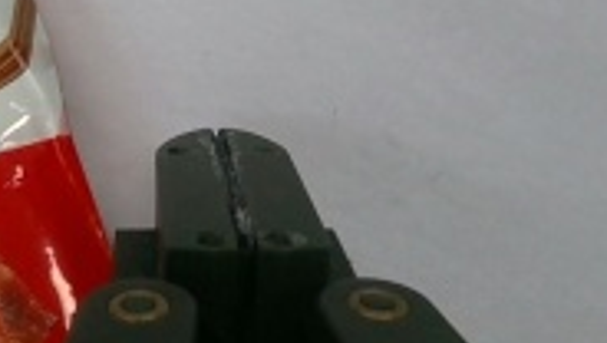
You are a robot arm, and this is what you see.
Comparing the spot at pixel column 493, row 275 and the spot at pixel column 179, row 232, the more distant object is the spot at pixel column 493, row 275.
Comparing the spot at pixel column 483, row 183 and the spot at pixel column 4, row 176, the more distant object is the spot at pixel column 483, row 183.
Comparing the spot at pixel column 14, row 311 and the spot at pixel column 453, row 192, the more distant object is the spot at pixel column 453, row 192.
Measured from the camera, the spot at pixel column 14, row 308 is 9 cm away.
